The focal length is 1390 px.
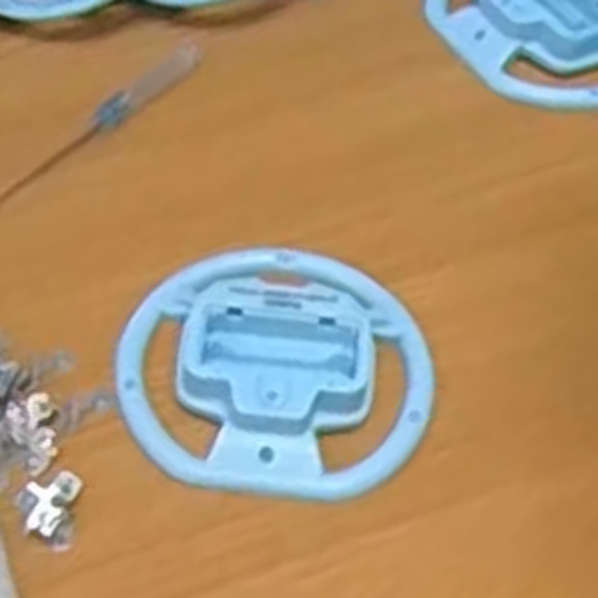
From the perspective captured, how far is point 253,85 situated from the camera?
0.567m

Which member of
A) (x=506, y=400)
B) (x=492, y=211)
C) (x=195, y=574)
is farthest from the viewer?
(x=492, y=211)

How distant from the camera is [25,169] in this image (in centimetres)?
53.1

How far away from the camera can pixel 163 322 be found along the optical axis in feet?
1.567

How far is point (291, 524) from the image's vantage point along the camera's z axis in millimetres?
438

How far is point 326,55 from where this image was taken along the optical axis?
58.4 centimetres

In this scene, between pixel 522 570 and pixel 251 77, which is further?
pixel 251 77

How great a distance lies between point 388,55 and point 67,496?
0.249 m

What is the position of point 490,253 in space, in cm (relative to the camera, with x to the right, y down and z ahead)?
(7.0, -1.7, 51.8)

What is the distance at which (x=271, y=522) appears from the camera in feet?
1.436

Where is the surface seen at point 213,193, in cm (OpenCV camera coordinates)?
(-3.2, -4.0, 52.8)

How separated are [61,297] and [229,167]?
3.58 inches

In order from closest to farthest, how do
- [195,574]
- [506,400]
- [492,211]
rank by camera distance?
[195,574] → [506,400] → [492,211]

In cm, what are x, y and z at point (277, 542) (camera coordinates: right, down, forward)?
(-0.7, 7.5, 43.4)

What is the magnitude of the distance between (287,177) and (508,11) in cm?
12.6

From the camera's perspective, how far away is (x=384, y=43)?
58.9cm

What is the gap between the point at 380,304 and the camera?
489mm

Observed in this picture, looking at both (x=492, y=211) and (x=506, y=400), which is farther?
(x=492, y=211)

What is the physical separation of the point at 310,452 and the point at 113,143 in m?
0.165

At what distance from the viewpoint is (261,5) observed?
59.8 cm

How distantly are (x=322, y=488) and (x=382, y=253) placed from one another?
0.347ft

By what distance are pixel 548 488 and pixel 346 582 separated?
75mm

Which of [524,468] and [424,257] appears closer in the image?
[524,468]
